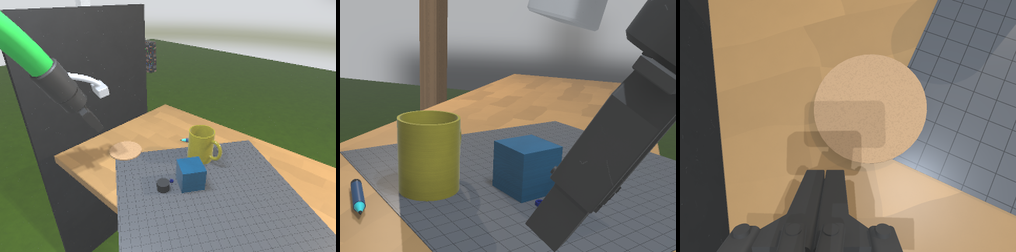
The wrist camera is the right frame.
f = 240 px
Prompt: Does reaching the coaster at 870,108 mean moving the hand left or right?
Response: right

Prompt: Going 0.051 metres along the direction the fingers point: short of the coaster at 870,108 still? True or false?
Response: True

